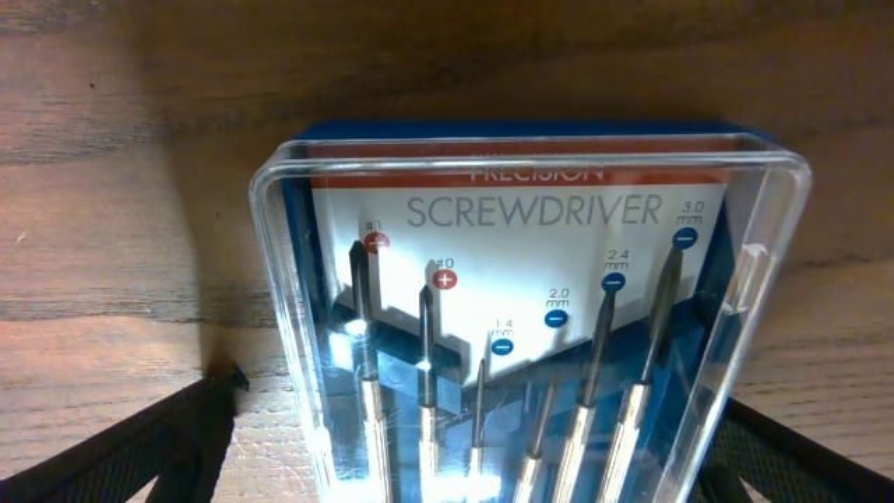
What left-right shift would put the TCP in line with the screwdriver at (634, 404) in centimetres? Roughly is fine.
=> right by 4
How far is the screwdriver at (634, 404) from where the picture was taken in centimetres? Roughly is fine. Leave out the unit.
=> 9
